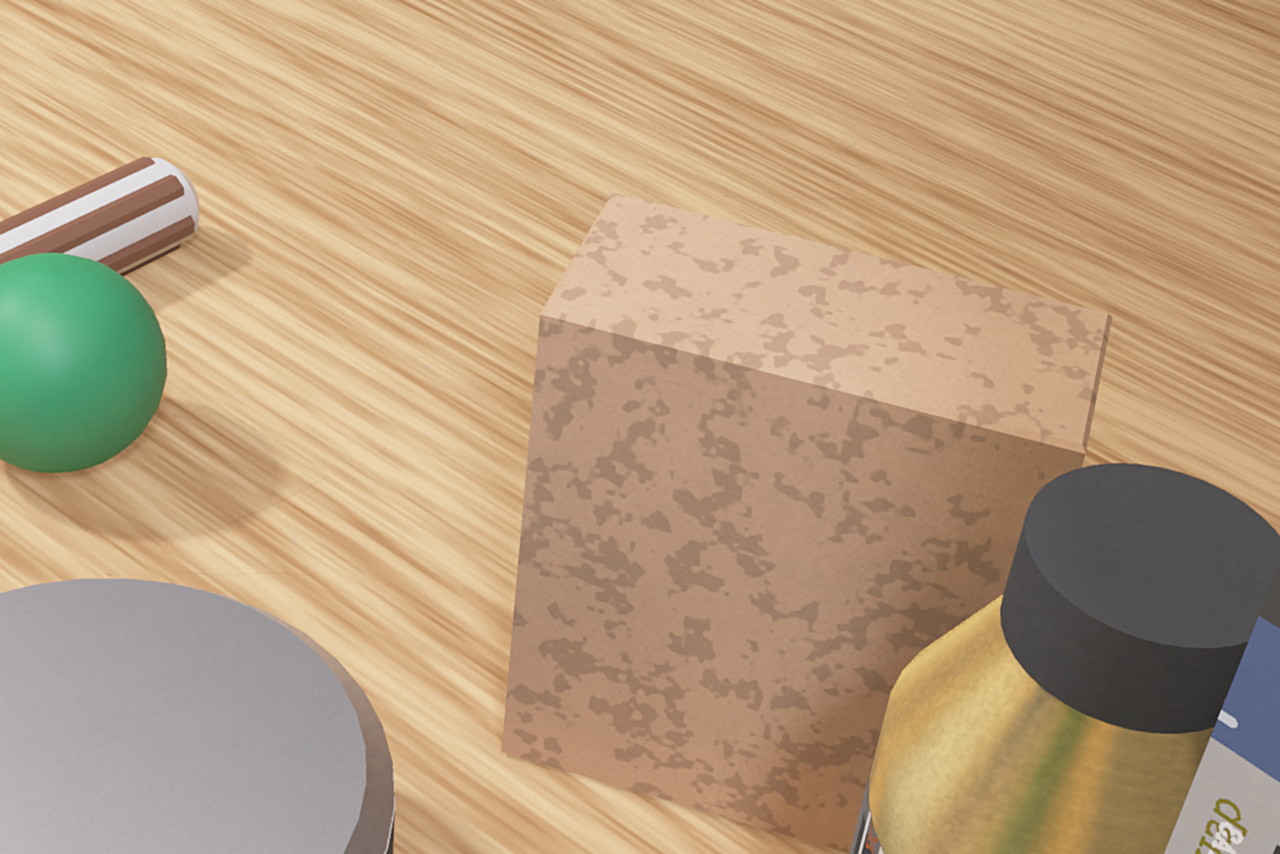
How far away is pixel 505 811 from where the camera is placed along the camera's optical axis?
0.330 m

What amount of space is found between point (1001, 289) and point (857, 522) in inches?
1.61

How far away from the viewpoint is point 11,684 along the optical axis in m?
0.293

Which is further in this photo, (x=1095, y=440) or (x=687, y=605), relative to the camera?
(x=1095, y=440)

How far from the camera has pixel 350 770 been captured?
0.287 meters

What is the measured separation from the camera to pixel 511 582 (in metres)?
0.371

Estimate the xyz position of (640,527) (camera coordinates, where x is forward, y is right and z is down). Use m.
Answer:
(0.301, 0.000, 0.015)

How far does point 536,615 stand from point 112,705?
65 millimetres

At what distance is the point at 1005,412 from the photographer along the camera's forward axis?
0.904 ft

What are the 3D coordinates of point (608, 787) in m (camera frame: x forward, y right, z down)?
(0.336, -0.005, 0.059)

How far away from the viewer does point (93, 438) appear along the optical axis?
364mm

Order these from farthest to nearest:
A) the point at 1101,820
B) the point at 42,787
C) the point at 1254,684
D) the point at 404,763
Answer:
the point at 404,763 → the point at 42,787 → the point at 1101,820 → the point at 1254,684

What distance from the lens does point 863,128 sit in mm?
512

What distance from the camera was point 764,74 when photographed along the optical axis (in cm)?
52.8

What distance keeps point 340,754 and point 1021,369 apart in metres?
0.109

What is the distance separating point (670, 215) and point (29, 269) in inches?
4.97

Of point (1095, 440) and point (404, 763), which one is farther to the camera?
point (1095, 440)

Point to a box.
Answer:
(768,503)
